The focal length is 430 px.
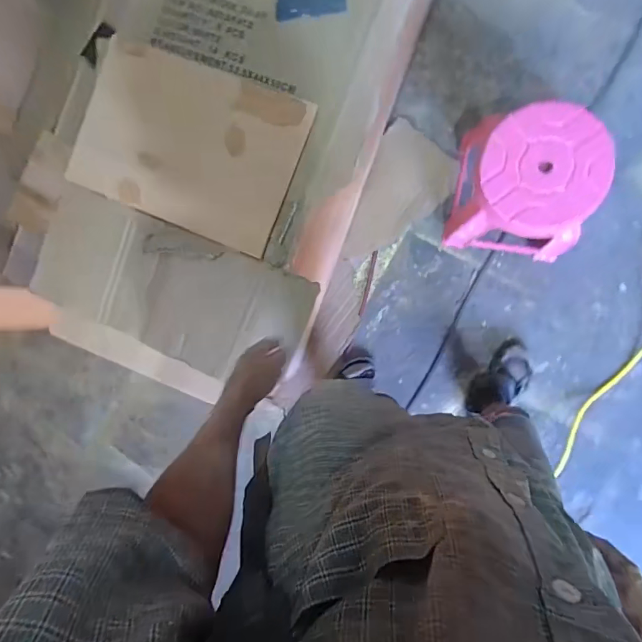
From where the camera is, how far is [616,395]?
108.2 centimetres

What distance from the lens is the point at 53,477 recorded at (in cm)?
155.3

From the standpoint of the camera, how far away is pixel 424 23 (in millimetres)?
1151

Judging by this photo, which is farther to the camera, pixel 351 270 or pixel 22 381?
pixel 22 381

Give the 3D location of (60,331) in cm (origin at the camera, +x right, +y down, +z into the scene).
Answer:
(-51.8, 2.2, 86.2)

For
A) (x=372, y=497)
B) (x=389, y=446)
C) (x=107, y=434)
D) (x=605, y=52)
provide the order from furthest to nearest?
(x=107, y=434)
(x=605, y=52)
(x=389, y=446)
(x=372, y=497)

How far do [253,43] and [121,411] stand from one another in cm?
111.4

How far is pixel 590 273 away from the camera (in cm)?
108.9

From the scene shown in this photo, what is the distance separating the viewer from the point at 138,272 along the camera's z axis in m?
0.779

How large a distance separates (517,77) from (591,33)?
0.572ft

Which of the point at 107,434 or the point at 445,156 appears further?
the point at 107,434

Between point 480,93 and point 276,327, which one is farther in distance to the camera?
point 480,93

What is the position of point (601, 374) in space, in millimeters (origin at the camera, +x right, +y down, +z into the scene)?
(707, 136, 1092)

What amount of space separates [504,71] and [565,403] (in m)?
0.877

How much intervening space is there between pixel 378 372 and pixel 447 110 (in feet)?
2.350

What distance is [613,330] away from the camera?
3.556ft

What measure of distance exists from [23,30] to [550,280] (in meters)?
1.738

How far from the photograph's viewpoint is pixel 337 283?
120.2 cm

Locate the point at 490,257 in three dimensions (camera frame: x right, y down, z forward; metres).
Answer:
(0.440, -0.166, 1.126)

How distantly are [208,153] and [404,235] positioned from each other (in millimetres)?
604

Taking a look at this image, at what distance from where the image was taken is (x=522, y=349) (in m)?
1.105

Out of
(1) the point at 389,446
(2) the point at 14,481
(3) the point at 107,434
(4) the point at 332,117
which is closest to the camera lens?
(1) the point at 389,446

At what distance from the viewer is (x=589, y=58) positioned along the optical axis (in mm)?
1057
